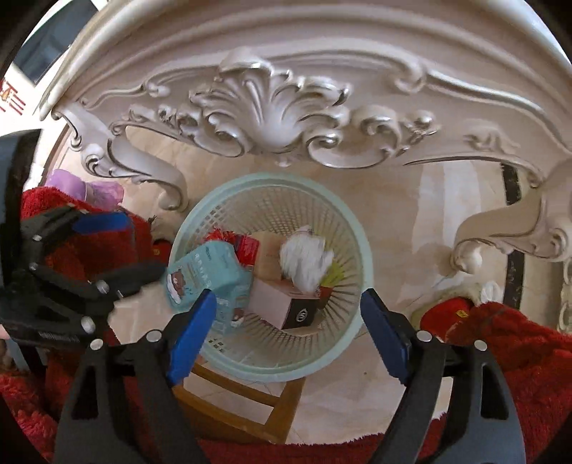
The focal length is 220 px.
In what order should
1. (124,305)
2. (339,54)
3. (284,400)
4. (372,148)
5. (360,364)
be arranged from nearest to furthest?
(339,54) → (372,148) → (284,400) → (360,364) → (124,305)

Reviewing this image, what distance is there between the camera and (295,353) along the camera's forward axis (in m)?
0.241

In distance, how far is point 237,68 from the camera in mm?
101

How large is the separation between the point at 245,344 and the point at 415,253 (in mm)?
376

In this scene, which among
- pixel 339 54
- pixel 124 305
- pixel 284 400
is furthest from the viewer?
pixel 124 305

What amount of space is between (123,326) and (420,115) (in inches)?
32.81

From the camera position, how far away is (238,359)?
0.229 meters

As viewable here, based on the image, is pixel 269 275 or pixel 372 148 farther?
pixel 269 275

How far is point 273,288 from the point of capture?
0.270 m

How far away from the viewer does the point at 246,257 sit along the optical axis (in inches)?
12.14

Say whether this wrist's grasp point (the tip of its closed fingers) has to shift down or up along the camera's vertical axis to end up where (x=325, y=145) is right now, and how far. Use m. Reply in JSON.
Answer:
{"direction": "up", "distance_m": 0.109}

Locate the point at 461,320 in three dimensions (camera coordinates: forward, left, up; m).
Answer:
(0.259, -0.285, -0.145)

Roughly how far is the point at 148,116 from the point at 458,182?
646 millimetres

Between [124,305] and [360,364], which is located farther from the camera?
[124,305]

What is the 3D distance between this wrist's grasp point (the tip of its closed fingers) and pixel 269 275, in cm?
19.8

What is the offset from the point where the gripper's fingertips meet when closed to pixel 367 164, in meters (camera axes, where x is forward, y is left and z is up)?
(0.053, -0.069, 0.099)

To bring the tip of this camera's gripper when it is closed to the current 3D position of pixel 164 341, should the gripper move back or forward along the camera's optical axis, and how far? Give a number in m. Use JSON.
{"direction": "back", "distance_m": 0.063}

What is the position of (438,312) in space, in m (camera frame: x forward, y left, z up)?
(0.328, -0.283, -0.150)

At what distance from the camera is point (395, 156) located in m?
0.163

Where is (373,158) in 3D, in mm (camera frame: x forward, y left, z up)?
(173, -73, 65)

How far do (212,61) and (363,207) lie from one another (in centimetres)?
41.7

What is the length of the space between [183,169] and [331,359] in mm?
611

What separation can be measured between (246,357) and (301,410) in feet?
0.942

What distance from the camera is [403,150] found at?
15.2 cm

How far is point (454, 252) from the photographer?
361mm

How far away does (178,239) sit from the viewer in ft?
0.864

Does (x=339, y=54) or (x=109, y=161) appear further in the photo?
(x=109, y=161)
